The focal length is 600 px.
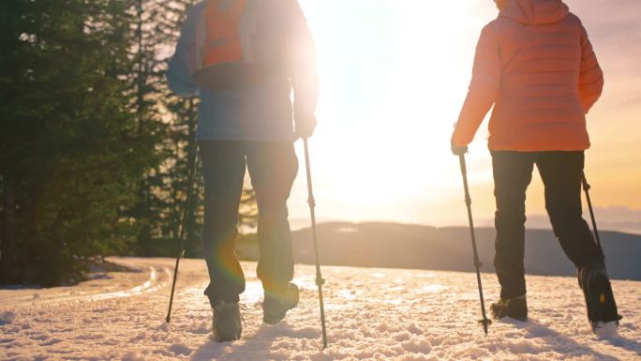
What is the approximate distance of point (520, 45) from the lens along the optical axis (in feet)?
14.3

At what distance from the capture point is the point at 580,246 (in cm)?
429

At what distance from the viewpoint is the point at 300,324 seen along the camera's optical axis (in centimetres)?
457

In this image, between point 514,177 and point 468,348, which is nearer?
point 468,348

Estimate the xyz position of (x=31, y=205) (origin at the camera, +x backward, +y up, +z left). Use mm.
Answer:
(-9539, -405, 4626)

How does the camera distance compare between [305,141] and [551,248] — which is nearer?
[305,141]

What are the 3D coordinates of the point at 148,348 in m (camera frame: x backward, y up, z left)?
(-3.75, -1.05, 1.08)

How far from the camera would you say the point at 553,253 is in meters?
16.8

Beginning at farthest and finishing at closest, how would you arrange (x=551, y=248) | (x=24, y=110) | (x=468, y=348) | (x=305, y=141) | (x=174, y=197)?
(x=174, y=197) → (x=551, y=248) → (x=24, y=110) → (x=305, y=141) → (x=468, y=348)

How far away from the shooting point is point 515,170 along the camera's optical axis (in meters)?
4.46

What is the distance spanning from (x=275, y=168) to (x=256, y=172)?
5.7 inches

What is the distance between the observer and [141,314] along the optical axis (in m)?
5.26

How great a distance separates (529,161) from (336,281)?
5.10 meters

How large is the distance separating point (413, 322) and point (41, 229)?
7277 millimetres

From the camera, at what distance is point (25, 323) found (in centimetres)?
471

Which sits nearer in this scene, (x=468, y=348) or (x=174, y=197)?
(x=468, y=348)

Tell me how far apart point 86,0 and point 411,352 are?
918 cm

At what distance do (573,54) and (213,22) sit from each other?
2.65m

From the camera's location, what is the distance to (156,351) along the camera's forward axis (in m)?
3.70

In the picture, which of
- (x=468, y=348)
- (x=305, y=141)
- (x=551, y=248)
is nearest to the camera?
(x=468, y=348)

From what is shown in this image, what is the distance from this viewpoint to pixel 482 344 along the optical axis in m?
3.74

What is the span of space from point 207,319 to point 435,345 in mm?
1981

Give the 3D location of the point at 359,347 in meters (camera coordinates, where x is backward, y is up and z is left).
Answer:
(-3.77, -1.05, -0.25)
